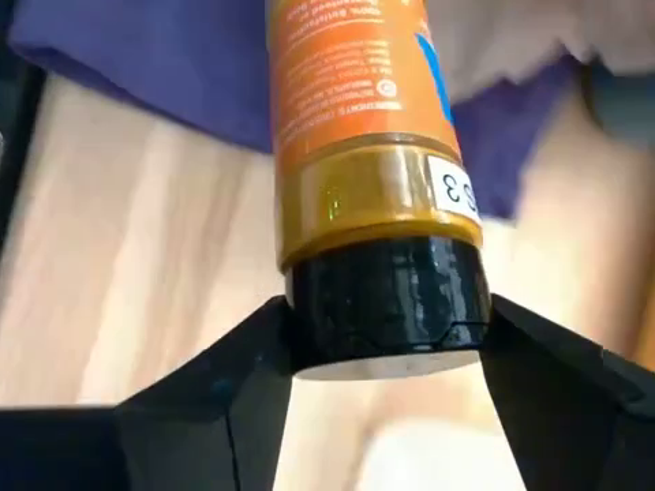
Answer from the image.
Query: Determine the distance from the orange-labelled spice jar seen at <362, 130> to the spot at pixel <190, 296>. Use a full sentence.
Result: The Euclidean distance from the orange-labelled spice jar seen at <362, 130> to the spot at pixel <190, 296> measures 15.0 centimetres.
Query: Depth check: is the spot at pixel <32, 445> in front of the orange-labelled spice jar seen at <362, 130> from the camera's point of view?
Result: yep
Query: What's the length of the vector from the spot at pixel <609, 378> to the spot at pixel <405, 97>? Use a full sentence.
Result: Measured in 3D, the distance from the spot at pixel <609, 378> to the spot at pixel <405, 97> is 6.5 centimetres.
